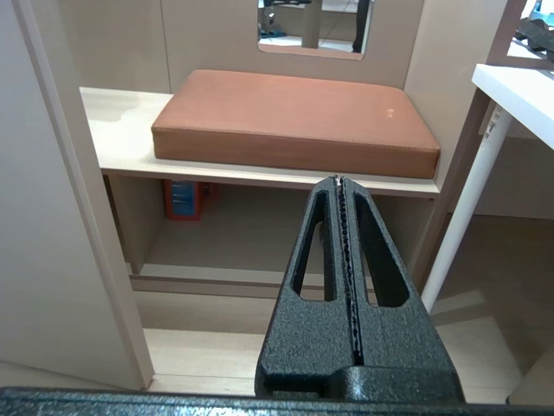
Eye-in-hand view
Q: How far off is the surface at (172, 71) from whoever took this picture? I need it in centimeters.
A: 125.0
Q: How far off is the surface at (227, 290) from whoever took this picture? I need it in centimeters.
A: 114.8
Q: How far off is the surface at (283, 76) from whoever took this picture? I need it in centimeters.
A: 124.1
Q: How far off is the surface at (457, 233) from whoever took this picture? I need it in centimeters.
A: 85.6
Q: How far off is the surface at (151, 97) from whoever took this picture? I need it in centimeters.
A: 125.5
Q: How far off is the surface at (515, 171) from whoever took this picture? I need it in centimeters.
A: 144.3
